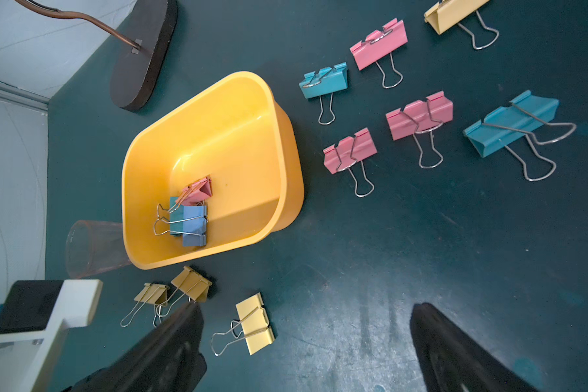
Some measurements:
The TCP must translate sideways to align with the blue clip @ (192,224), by 14.9 cm to the left.
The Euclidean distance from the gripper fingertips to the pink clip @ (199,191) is 25.1 cm.
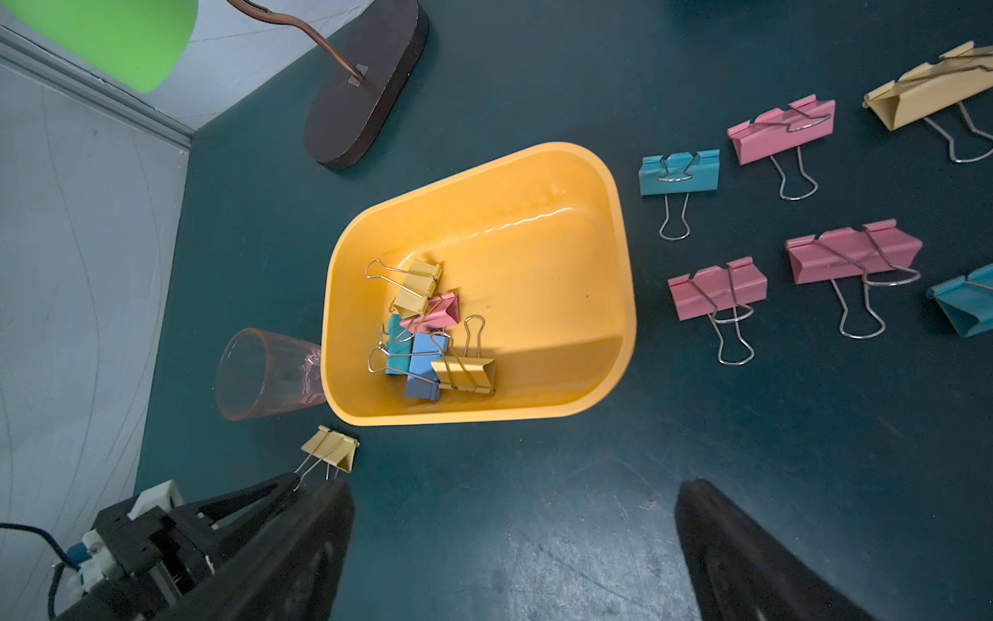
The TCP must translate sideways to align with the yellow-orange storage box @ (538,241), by 2.5 cm to the right.
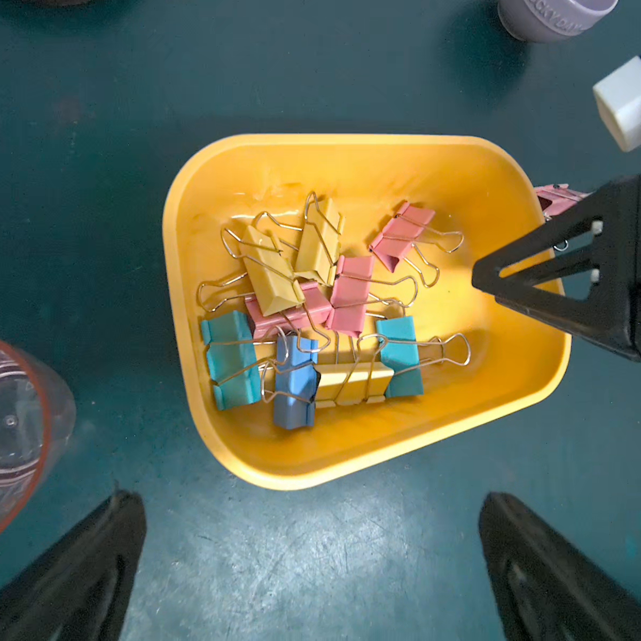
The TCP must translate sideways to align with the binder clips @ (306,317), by 0.4 cm to the left.
